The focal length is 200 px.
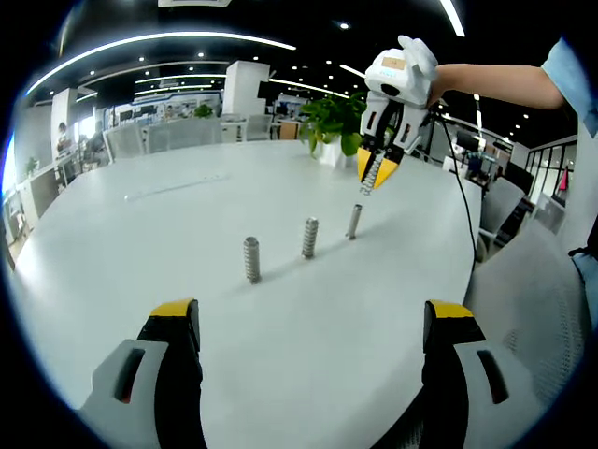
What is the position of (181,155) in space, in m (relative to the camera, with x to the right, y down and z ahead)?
(-0.545, -0.270, 0.704)

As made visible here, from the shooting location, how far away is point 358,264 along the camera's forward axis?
261 mm

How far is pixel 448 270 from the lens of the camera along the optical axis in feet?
0.85

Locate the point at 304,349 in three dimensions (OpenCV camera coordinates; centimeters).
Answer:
(-0.3, 11.7, 14.9)

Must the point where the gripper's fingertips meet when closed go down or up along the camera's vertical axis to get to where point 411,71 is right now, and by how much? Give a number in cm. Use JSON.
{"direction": "up", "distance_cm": 20.5}

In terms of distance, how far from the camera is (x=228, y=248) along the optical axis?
257 mm

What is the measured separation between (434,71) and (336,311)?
0.28 m

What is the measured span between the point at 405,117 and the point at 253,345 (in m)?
0.30

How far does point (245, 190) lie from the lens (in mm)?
438

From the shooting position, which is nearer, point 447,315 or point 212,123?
point 447,315

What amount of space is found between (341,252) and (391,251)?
0.282 feet

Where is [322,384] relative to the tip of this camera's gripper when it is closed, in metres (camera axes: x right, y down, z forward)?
(0.009, 0.078, 0.003)

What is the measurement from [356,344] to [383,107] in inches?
10.84

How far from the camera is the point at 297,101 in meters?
5.34

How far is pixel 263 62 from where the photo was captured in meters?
4.17

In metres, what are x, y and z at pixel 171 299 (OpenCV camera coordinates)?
(-0.148, 0.089, 0.165)

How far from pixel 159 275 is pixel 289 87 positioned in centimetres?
638.4

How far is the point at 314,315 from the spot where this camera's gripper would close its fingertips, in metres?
0.08

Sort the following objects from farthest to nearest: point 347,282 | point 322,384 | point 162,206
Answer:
point 162,206 > point 347,282 > point 322,384

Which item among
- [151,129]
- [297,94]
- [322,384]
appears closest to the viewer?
[322,384]

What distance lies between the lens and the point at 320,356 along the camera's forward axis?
0.14 m

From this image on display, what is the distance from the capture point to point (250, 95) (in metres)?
4.17

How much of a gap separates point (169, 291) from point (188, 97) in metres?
6.17

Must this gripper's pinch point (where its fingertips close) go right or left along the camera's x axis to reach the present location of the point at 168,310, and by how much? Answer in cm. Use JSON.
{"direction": "left", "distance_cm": 7.3}

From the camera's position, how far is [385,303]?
20.3 cm

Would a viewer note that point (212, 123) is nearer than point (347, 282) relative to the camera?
No
